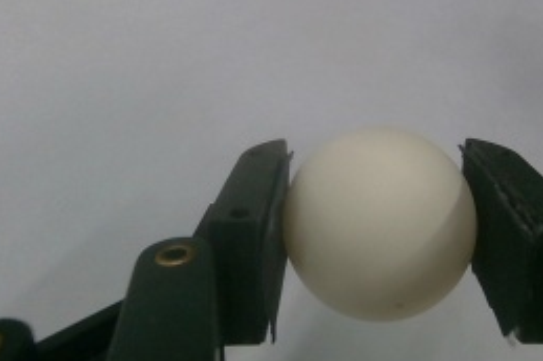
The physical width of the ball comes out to 33 mm.
